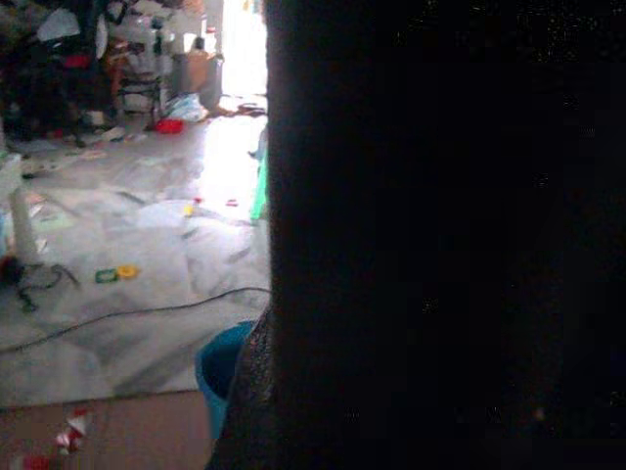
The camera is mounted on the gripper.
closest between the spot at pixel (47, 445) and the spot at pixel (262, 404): spot at pixel (262, 404)
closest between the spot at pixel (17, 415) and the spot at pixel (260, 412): spot at pixel (260, 412)
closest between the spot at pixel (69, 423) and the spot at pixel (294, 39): spot at pixel (294, 39)
